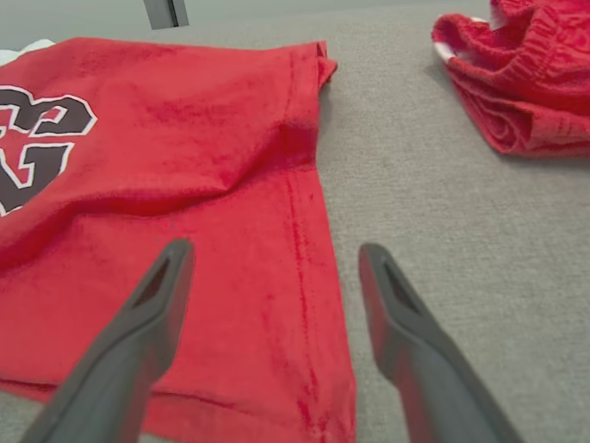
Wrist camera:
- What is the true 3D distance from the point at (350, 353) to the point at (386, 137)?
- 130 mm
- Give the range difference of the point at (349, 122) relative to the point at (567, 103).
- 50 mm
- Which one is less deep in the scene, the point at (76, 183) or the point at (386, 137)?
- The point at (76, 183)
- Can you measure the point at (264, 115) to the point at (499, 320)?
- 141 mm
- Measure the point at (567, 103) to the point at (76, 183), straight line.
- 239 mm
